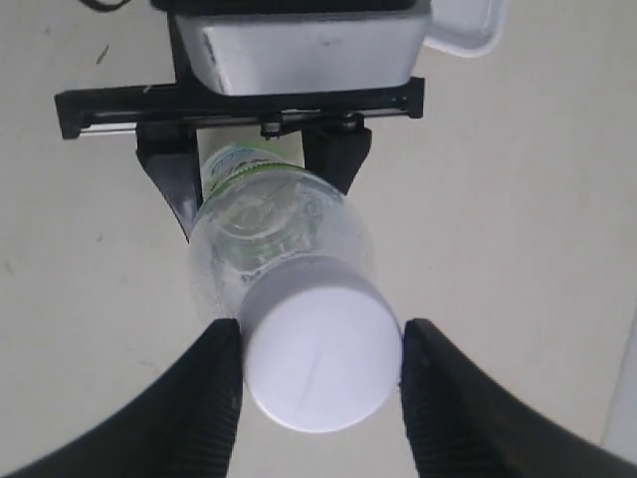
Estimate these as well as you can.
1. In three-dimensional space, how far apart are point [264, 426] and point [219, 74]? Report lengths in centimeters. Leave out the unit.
10.1
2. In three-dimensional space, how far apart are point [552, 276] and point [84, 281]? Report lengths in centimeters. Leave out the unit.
36.7
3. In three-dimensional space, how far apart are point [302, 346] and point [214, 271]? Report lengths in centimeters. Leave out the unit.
6.6
